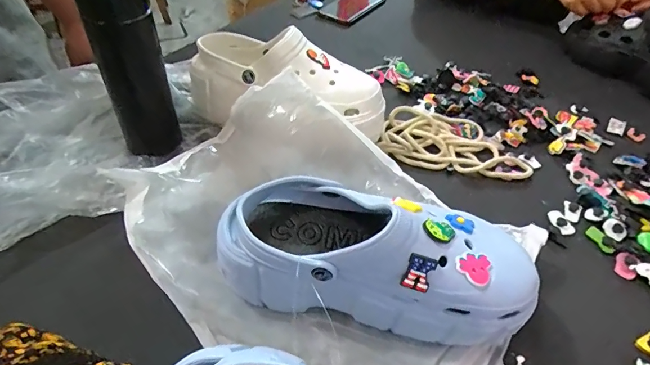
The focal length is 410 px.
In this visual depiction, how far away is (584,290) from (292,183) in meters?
0.30

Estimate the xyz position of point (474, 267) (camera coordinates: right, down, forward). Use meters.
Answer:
(0.107, 0.061, 0.295)

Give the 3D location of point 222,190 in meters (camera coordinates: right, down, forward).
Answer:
(-0.111, 0.009, 0.446)

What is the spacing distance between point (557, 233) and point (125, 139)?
1.681 ft

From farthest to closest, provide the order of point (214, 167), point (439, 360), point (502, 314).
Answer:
point (214, 167), point (439, 360), point (502, 314)

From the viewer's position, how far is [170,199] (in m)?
0.41

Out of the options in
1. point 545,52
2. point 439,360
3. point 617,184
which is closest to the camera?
point 439,360

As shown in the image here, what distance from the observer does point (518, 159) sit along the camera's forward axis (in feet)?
1.70

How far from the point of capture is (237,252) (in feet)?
1.07

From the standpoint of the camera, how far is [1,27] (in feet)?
1.99

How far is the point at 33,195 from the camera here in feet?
1.29

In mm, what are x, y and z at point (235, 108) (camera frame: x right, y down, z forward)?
(-99, -82, 459)

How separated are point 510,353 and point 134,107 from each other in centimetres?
45.9

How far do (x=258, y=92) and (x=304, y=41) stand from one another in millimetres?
97

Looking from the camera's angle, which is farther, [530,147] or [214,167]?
[530,147]

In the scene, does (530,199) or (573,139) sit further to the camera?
(573,139)

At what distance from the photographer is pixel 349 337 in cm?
33.7

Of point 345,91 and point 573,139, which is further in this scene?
point 573,139

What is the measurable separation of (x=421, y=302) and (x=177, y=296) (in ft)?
0.65

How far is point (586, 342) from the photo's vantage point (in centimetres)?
35.6

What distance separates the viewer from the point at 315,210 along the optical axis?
14.66 inches

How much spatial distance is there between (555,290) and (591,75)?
0.49 metres

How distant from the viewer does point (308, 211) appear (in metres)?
0.37
